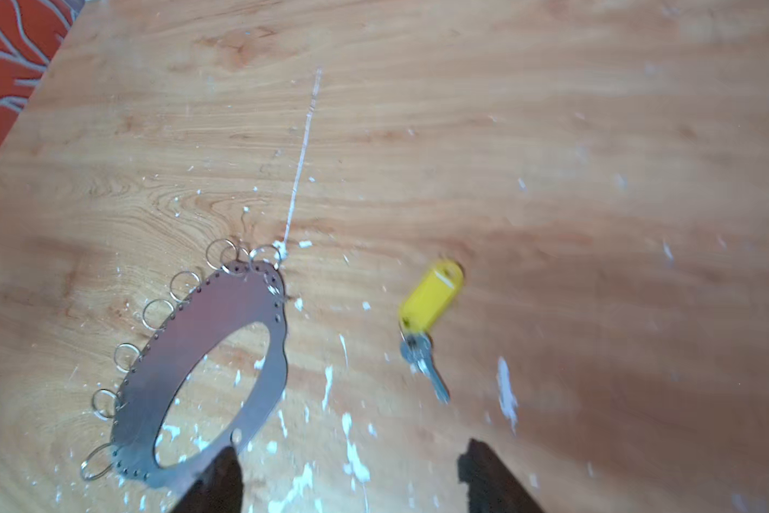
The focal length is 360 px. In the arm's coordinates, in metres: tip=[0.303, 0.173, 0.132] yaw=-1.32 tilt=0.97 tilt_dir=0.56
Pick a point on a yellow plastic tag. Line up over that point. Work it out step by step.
Yellow plastic tag: pixel (437, 290)
Spot straight below the gripper: (440, 448)
Offset right in the image: about 0.008 m
Offset up in the image: about 0.080 m
Image right, in the arm's axes = (cos(yaw), sin(yaw)) = (cos(-1.32), sin(-1.32)) = (0.248, -0.969)
Image up, in the arm's axes = (-sin(yaw), cos(yaw)) = (0.969, 0.248)
Move = offset right * image right + offset up * image up = 0.008 * (0.248, -0.969) + 0.080 * (0.969, 0.248) = (0.080, 0.012) m
Target = tip + move = (0.303, 0.173) + (0.080, 0.012) = (0.383, 0.185) m
Length of the move = sqrt(0.080^2 + 0.012^2) = 0.081 m
Already lined up (within 0.02 m)? 0.081 >= 0.02, so no
